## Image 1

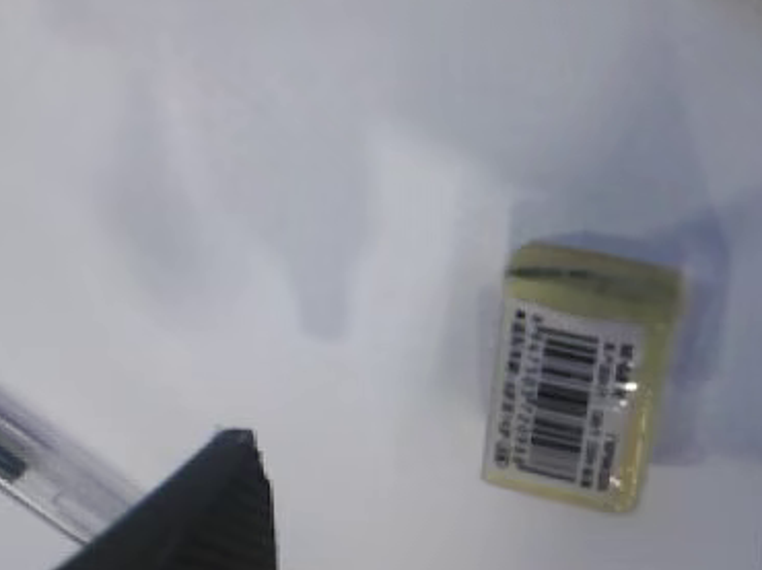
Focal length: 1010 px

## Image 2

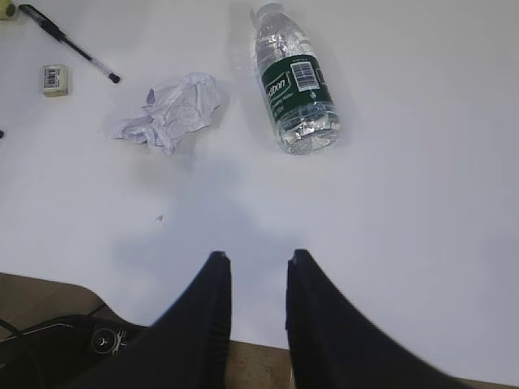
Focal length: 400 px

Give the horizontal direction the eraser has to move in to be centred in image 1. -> left
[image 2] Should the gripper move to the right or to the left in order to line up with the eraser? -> left
